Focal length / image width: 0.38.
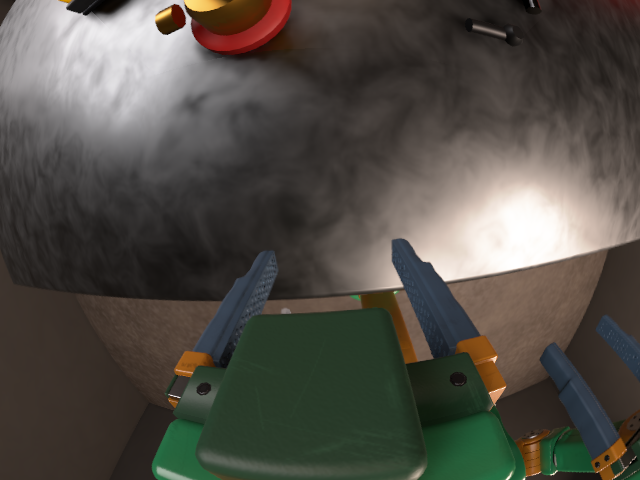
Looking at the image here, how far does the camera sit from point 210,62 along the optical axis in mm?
176

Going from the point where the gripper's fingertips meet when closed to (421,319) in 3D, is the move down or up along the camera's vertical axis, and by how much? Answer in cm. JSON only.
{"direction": "down", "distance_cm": 2.6}

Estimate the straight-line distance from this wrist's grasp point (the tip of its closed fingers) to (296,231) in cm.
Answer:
7.9

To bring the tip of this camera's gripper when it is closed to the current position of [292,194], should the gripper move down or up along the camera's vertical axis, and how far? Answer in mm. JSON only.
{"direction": "up", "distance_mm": 53}

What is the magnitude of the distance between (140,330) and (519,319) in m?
3.06

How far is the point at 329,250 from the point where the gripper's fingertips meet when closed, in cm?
7.5

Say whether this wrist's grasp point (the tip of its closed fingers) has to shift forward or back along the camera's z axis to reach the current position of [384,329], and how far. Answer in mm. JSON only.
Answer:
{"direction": "back", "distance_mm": 126}

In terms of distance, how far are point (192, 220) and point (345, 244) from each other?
0.540 ft

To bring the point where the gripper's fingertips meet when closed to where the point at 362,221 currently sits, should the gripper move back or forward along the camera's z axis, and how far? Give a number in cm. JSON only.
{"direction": "forward", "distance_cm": 6.2}

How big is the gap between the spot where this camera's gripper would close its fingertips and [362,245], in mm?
79

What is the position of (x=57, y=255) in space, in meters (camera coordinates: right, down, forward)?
(-0.517, 0.031, 0.279)

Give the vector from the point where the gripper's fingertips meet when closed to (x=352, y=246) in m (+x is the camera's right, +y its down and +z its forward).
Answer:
(0.023, -0.004, 0.072)

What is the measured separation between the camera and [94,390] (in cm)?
144.1

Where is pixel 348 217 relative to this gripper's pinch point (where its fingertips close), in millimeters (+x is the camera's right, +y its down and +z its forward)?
(18, -32, 61)

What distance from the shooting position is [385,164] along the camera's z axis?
20.9 centimetres

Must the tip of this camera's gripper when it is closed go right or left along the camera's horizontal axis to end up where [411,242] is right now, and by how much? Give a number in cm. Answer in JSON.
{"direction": "right", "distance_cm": 8.3}

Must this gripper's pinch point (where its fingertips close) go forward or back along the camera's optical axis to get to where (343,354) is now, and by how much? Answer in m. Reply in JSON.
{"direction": "back", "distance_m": 0.130}

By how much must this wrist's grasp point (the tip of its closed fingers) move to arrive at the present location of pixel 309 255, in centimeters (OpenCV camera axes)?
(-2.0, 0.5, 7.8)

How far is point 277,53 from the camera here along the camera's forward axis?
173 mm

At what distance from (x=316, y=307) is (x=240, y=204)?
46.96 inches
